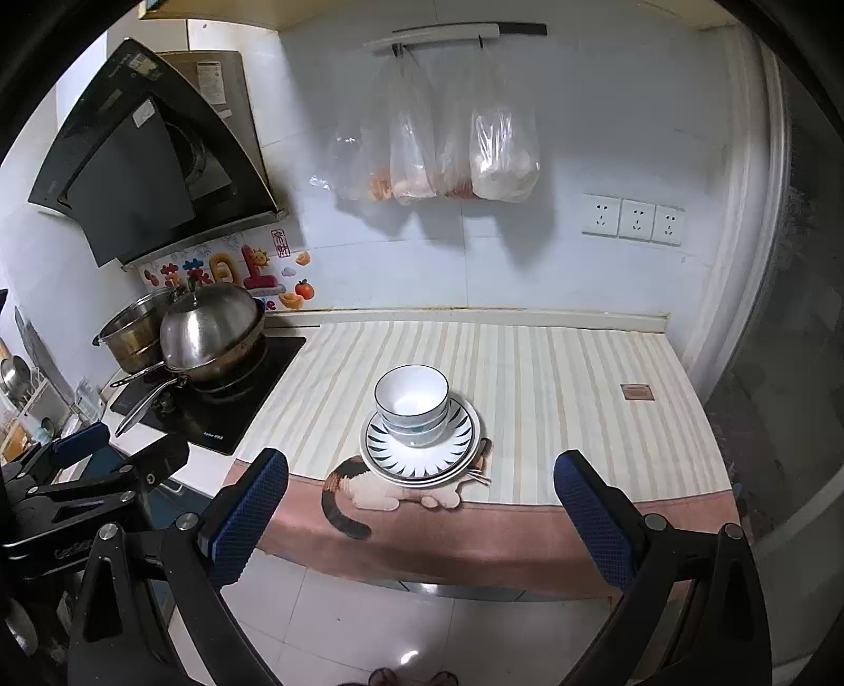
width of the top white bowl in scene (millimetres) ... 112
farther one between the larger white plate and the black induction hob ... black induction hob
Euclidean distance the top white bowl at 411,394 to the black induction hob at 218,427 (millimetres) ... 461
